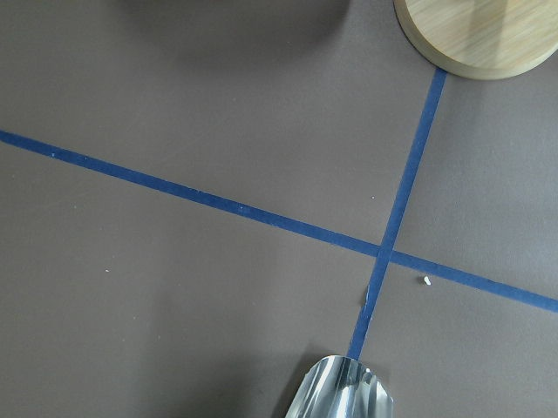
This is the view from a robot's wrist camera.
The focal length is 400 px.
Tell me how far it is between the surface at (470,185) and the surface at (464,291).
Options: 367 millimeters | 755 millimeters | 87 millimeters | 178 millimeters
87 millimeters
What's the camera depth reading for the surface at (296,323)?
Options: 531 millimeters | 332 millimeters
332 millimeters
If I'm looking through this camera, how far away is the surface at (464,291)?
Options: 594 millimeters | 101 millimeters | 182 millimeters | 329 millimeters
329 millimeters
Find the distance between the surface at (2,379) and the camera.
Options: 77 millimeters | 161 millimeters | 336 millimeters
336 millimeters
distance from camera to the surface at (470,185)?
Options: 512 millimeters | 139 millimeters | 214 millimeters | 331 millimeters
331 millimeters
